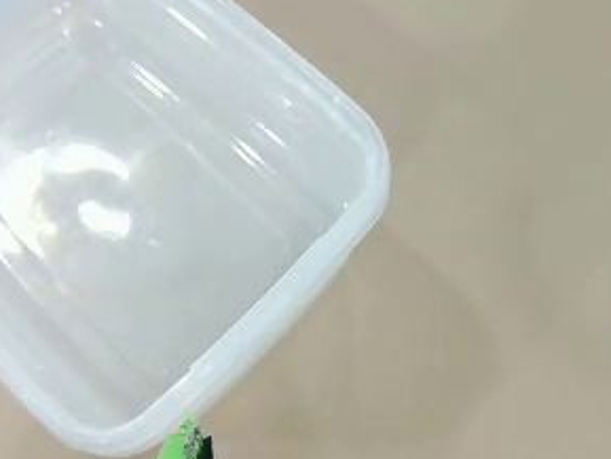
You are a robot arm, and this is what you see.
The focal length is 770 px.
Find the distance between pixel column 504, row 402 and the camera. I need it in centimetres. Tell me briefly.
Looking through the camera, pixel column 504, row 402 is about 42.5 cm away.

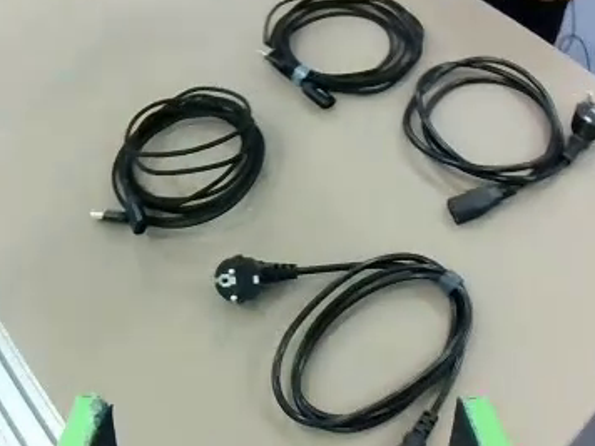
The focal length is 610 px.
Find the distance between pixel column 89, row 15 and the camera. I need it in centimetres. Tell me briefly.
Looking through the camera, pixel column 89, row 15 is about 65.7 cm away.

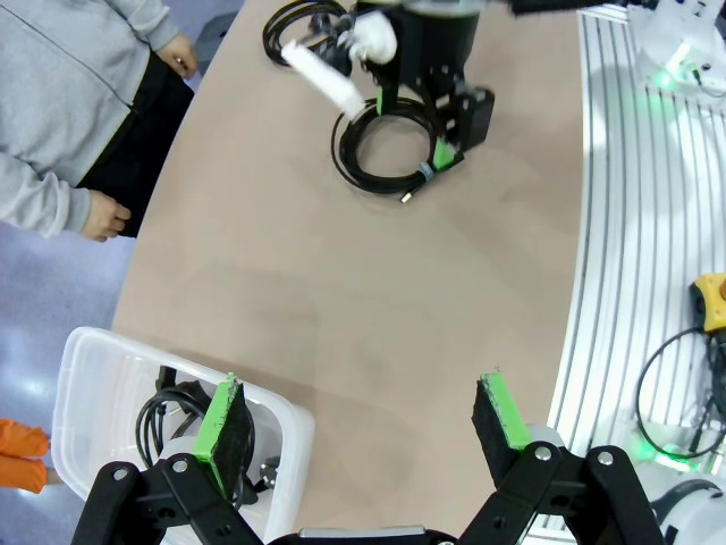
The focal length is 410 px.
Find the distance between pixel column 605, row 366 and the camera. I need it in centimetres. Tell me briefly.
Looking through the camera, pixel column 605, row 366 is about 50.9 cm away.

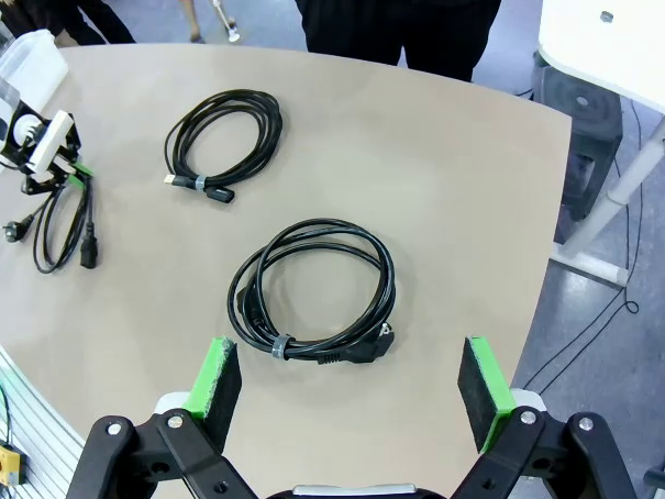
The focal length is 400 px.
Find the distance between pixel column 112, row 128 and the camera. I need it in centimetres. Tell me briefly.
Looking through the camera, pixel column 112, row 128 is about 55.7 cm away.

